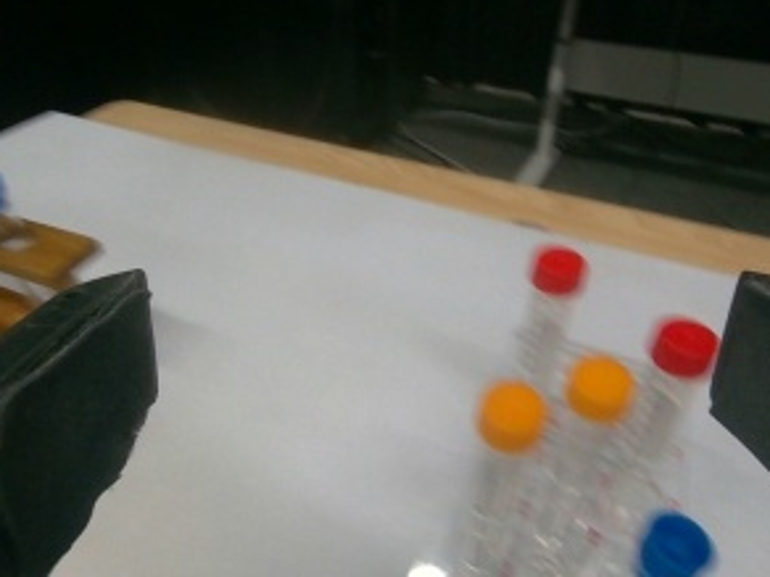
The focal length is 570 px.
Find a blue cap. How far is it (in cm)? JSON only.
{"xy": [668, 546], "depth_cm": 14.5}
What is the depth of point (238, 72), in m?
1.64
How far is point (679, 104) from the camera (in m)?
1.57
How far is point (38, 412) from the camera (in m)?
0.06
